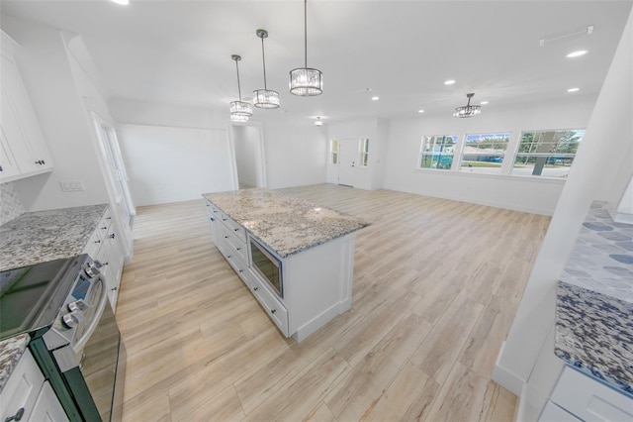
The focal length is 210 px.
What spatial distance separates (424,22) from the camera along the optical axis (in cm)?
196

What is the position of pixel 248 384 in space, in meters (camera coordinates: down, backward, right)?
(1.17, -1.40, -0.46)

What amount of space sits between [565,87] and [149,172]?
30.1 feet

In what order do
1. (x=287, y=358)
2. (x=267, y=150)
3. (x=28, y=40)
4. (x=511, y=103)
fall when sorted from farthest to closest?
(x=267, y=150) → (x=511, y=103) → (x=28, y=40) → (x=287, y=358)

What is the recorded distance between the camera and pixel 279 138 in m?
7.70

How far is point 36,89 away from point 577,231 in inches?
166

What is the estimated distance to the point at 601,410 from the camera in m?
0.67

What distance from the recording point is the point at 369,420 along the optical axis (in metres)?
1.23

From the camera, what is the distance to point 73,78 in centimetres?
205

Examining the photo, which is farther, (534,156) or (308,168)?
(308,168)

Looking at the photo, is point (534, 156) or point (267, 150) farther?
point (267, 150)

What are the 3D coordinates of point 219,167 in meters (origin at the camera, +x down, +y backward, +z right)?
(-1.33, -6.42, -3.02)

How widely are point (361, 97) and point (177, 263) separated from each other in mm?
4622

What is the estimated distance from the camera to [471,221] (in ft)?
15.0

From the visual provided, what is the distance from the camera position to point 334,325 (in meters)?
1.86

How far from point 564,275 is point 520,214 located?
546 centimetres

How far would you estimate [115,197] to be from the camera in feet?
9.50

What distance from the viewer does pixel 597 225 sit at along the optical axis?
1034 millimetres

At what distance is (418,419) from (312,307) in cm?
92

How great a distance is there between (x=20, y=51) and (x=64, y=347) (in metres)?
2.76

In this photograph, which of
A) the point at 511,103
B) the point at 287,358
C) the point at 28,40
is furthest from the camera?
the point at 511,103

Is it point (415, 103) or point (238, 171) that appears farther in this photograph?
point (238, 171)

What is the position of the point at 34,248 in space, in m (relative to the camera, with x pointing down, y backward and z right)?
(0.25, -1.41, -1.92)
